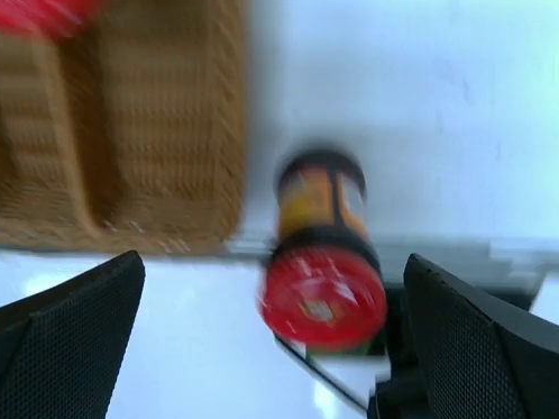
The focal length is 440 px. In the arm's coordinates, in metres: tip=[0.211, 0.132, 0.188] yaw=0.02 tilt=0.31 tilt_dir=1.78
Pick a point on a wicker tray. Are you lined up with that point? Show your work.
Wicker tray: at (97, 140)
Where the gripper would land: (298, 93)
Gap right in the picture ~ -0.135 m
Gap up in the picture ~ -0.026 m
Picture right, in the arm's axes = (cos(yaw), sin(yaw)) = (cos(0.02), sin(0.02)) = (1.000, 0.020)
Picture up, in the arm's axes = (-sin(yaw), cos(yaw)) = (-0.020, 1.000)
Move = gap right * picture right + gap up * picture up = -0.135 * (1.000, 0.020) + (-0.026) * (-0.020, 1.000) = (-0.134, -0.029) m
Goal = tip + move = (0.211, 0.132) + (-0.134, -0.029) = (0.077, 0.103) m
Distance to move = sqrt((-0.134)**2 + (-0.029)**2) = 0.137 m
Lined up (within 0.02 m)? 0.137 >= 0.02, so no
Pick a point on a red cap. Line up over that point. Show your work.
Red cap: at (324, 297)
Where the gripper would land: (298, 93)
Gap right in the picture ~ 0.020 m
Gap up in the picture ~ -0.052 m
Picture right, in the arm's axes = (cos(yaw), sin(yaw)) = (cos(0.02), sin(0.02)) = (1.000, 0.020)
Picture up, in the arm's axes = (-sin(yaw), cos(yaw)) = (-0.020, 1.000)
Move = gap right * picture right + gap up * picture up = 0.020 * (1.000, 0.020) + (-0.052) * (-0.020, 1.000) = (0.021, -0.052) m
Goal = tip + move = (0.211, 0.132) + (0.021, -0.052) = (0.232, 0.080) m
Distance to move = sqrt(0.021**2 + (-0.052)**2) = 0.056 m
Lined up before moving (within 0.02 m)? 0.056 >= 0.02, so no
